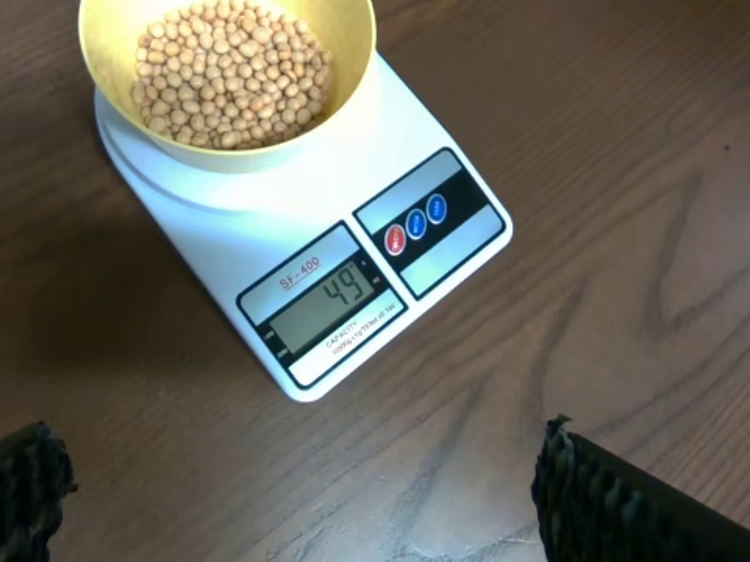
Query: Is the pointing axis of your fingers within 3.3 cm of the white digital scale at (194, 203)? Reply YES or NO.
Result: NO
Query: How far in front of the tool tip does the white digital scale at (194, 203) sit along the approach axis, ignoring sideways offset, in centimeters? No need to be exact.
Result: 16
